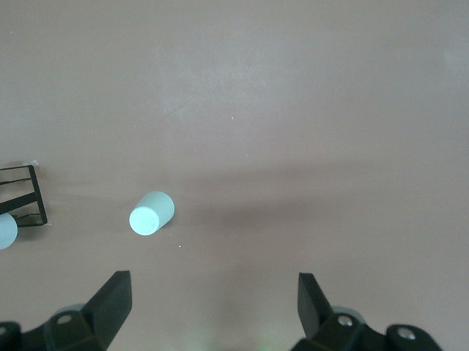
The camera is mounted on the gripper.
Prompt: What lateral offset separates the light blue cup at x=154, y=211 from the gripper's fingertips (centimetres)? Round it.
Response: Close to 14 cm left.

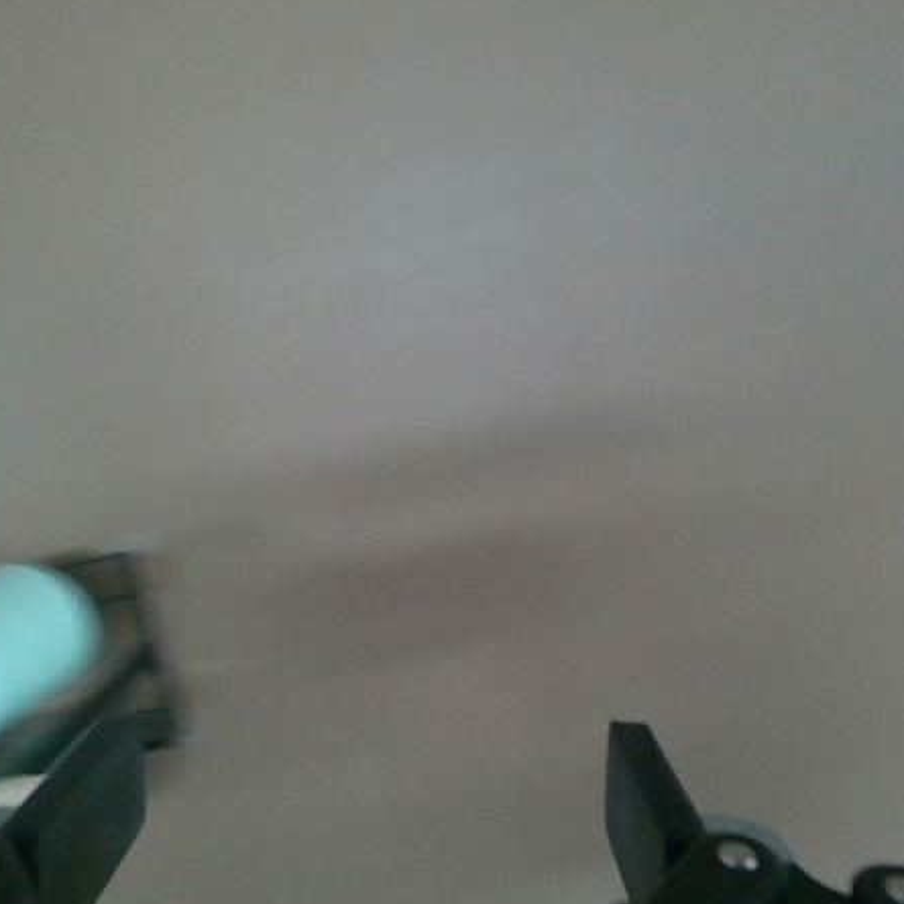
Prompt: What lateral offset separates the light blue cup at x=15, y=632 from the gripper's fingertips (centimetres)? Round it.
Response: Close to 20 cm left.

